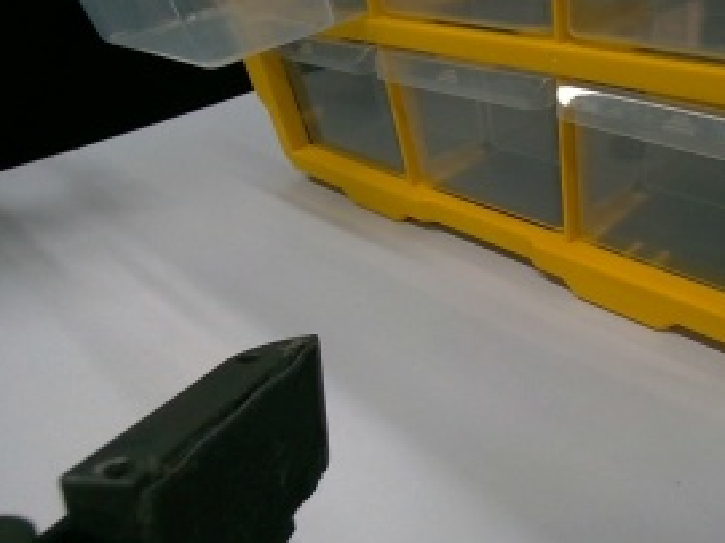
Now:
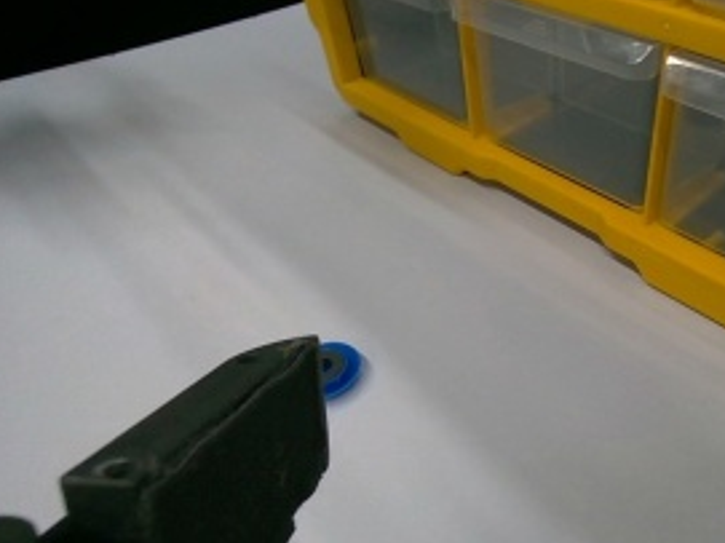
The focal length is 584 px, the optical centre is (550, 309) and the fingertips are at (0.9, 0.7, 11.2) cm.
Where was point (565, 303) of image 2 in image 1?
[501, 322]
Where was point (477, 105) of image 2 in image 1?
[412, 155]
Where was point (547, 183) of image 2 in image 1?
[480, 217]
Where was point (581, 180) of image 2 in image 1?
[511, 211]
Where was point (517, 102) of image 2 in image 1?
[451, 151]
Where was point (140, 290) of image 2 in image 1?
[95, 349]
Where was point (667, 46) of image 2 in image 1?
[558, 77]
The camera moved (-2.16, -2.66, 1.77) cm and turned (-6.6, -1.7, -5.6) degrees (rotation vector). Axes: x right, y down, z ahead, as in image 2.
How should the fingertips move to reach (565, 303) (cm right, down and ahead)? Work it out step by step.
Same point in image 1: (501, 322)
Lens distortion: small
With the camera's turn undone = (501, 322) rotated by (6.6, 1.7, 5.6) degrees = (520, 251)
Disparity in y = 251 - 303 = -52 px
Pixels from centre = 251 - 309 = -58 px
Depth = (focal length * move down - pixels from centre * move ahead) / disparity = (584 * (-2.66) - (-58) * 1.77) / (-52) = (-1553.44 - (-102.66)) / (-52) = -1450.78 / (-52) = 27.9 cm
Right of the camera = (x - centre x) * depth / focal length = (565 - 550) * 27.9 / 584 = 0.7 cm
Down from the camera = (y - centre y) * depth / focal length = (303 - 309) * 27.9 / 584 = -0.3 cm
Offset = (right, down, depth) - fingertips = (0.7, -0.3, 27.9) - (0.9, 0.7, 11.2) = (-0.2, -1.0, 16.7) cm
Would closing now pinch that exact spot? no
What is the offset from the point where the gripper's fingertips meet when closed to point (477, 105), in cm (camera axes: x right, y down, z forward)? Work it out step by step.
Same point in image 1: (412, 155)
Lens distortion: small
With the camera's turn undone = (412, 155) rotated by (6.6, 1.7, 5.6) degrees = (445, 69)
Disparity in y = 69 - 105 = -36 px
Pixels from centre = 69 - 309 = -240 px
Depth = (focal length * move down - pixels from centre * move ahead) / disparity = (584 * (-2.66) - (-240) * 1.77) / (-36) = (-1553.44 - (-424.8)) / (-36) = -1128.64 / (-36) = 31.4 cm
Right of the camera = (x - centre x) * depth / focal length = (477 - 550) * 31.4 / 584 = -3.9 cm
Down from the camera = (y - centre y) * depth / focal length = (105 - 309) * 31.4 / 584 = -11.0 cm
Offset = (right, down, depth) - fingertips = (-3.9, -11.0, 31.4) - (0.9, 0.7, 11.2) = (-4.8, -11.7, 20.2) cm
Would closing now pinch that exact spot? no
